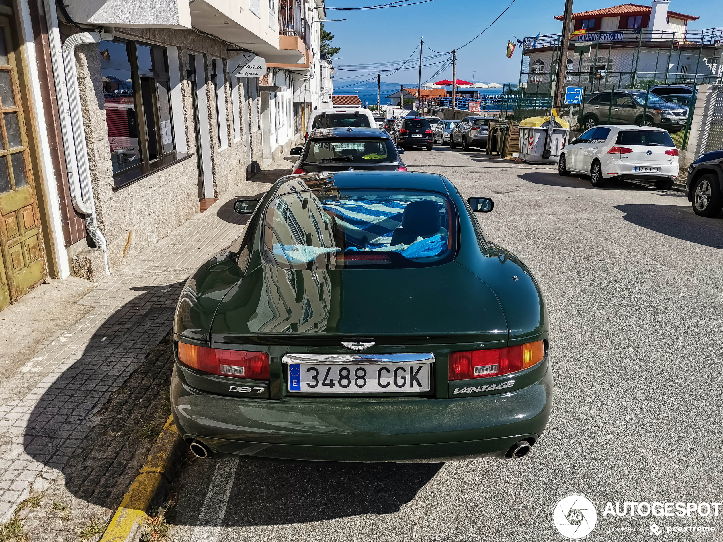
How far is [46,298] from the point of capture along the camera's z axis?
5343 mm

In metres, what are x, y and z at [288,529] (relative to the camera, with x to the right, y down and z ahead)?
(-0.35, 1.22, 2.70)

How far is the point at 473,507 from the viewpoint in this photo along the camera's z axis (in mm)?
2861

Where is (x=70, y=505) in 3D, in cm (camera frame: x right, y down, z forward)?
(-139, 112, 274)

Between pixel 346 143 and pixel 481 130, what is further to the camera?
pixel 481 130

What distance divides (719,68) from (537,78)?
15951mm

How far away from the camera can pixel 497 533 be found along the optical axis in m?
2.68

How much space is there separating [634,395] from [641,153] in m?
11.2

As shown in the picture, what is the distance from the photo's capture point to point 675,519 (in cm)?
278

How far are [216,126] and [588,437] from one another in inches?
400

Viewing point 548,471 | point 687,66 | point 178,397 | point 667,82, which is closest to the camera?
point 178,397

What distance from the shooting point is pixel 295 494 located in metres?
2.95

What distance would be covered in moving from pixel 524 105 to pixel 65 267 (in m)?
29.5

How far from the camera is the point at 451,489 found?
3.02 metres

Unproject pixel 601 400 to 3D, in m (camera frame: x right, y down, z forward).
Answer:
(1.62, 0.88, 3.88)

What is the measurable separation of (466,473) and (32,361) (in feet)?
10.5

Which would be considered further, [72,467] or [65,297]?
[65,297]

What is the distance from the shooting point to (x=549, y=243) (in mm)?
8423

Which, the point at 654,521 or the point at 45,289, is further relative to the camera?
the point at 45,289

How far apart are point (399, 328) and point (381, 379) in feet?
0.77

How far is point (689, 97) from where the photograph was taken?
24.6 meters

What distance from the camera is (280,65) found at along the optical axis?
1920 cm

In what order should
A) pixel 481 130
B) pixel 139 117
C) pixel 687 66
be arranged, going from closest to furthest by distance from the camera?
pixel 139 117 → pixel 481 130 → pixel 687 66
